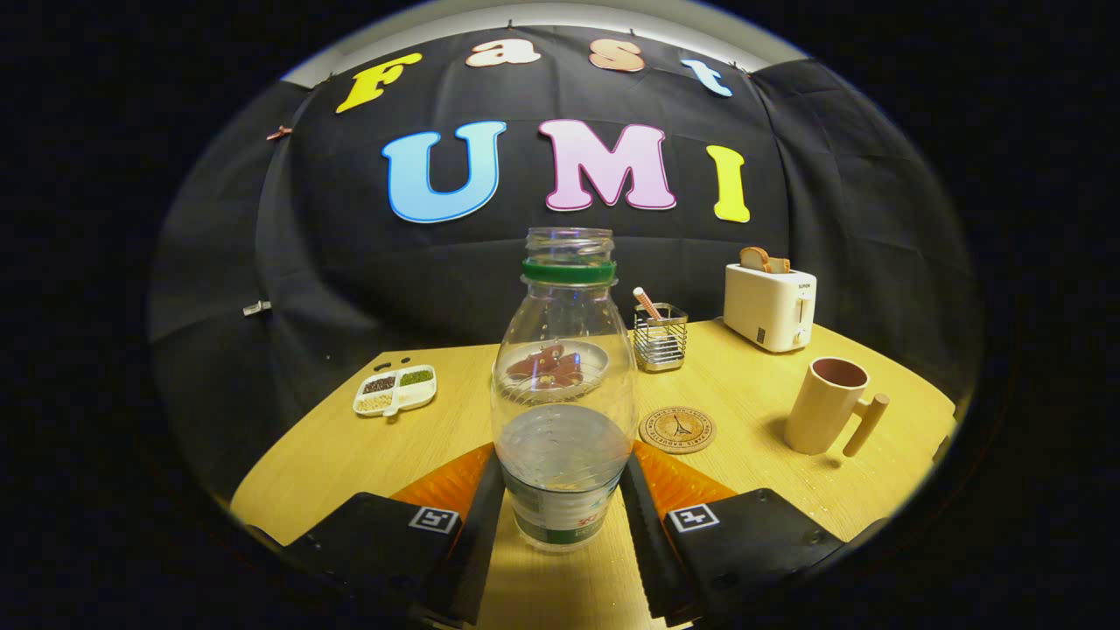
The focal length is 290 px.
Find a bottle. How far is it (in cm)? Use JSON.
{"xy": [565, 370], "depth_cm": 9.2}
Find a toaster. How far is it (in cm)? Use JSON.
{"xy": [767, 298], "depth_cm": 46.3}
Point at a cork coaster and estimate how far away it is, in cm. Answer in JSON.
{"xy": [678, 430], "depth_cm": 29.9}
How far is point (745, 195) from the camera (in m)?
0.734
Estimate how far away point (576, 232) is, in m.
0.087
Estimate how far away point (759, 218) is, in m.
0.771
